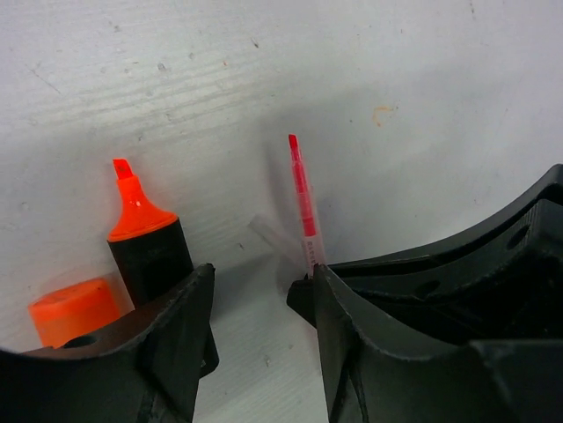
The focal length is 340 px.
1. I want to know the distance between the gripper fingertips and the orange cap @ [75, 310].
The orange cap @ [75, 310] is 7.4 cm away.
